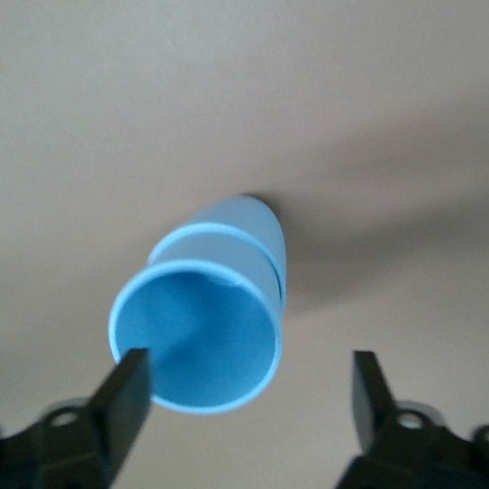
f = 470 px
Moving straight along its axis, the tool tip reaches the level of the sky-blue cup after 34 mm.
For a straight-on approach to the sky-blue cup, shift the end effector 15 mm left and 29 mm up.
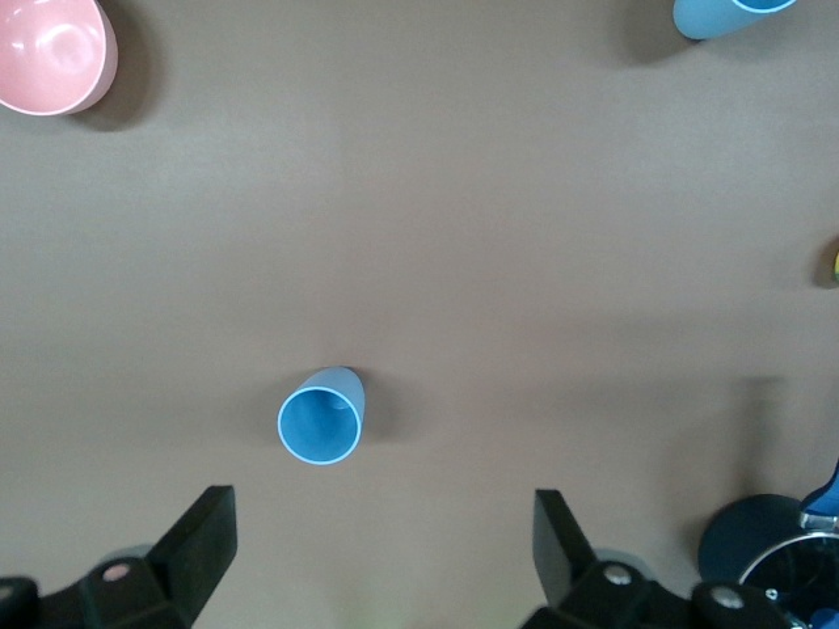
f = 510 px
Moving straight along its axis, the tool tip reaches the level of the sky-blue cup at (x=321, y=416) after 375 mm.
